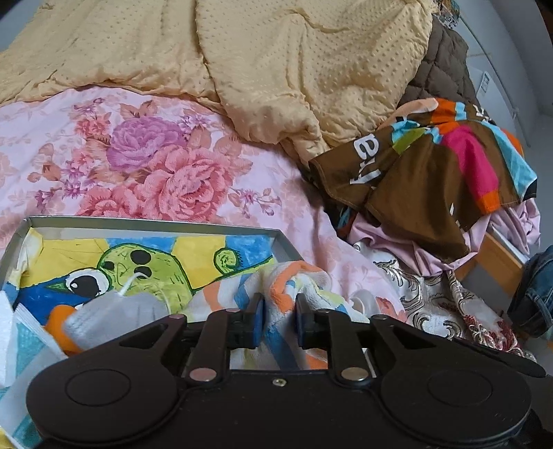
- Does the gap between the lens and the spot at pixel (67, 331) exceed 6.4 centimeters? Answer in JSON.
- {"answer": true}
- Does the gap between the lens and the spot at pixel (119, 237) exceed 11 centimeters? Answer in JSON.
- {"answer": true}
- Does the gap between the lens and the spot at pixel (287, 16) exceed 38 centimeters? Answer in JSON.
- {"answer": true}
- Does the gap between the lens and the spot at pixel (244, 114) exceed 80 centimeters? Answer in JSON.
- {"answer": false}
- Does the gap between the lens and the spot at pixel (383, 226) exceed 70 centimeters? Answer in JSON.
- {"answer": false}
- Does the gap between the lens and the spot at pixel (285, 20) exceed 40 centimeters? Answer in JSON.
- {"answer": true}
